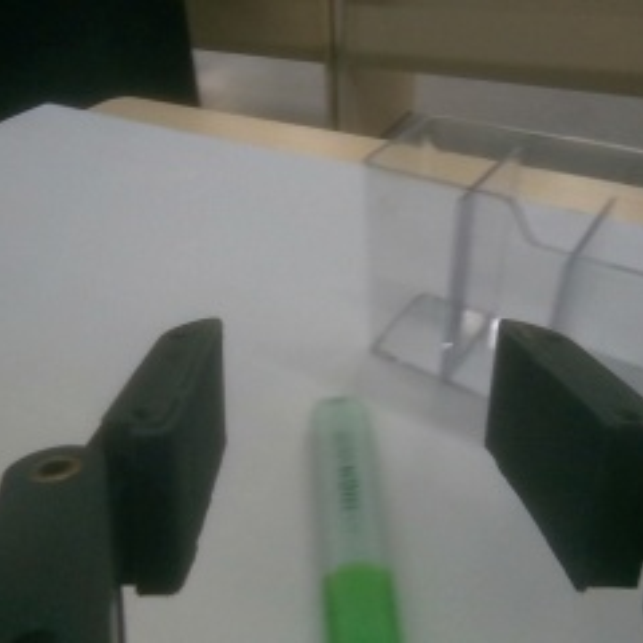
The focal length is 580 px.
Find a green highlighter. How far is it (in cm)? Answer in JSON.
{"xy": [354, 542], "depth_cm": 20.1}
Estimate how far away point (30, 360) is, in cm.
31.0
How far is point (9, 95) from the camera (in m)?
1.20
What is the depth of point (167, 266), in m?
0.37
